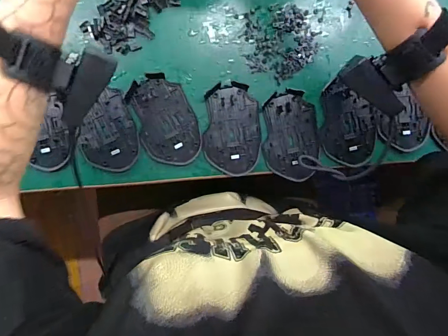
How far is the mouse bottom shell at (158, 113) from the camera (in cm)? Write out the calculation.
Opposite edges: (147, 73), (182, 166)
Physical span ≈ 12.5 cm
Apparent span = √((182 - 147)² + (166 - 73)²) = 99 px
Focal length ≈ 340 px
Depth = focal length · physical span / apparent span = 340 · 12.5 / 99 = 42.9 cm
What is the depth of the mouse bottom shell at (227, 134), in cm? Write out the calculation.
Opposite edges: (235, 81), (231, 176)
Physical span ≈ 12.1 cm
Apparent span = √((235 - 231)² + (176 - 81)²) = 95 px
Depth = focal length · physical span / apparent span = 340 · 12.1 / 95 = 43.3 cm
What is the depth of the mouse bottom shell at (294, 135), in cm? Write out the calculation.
Opposite edges: (291, 88), (291, 181)
Physical span ≈ 12.0 cm
Apparent span = 181 - 88 = 93 px
Depth = focal length · physical span / apparent span = 340 · 12.0 / 93 = 43.9 cm
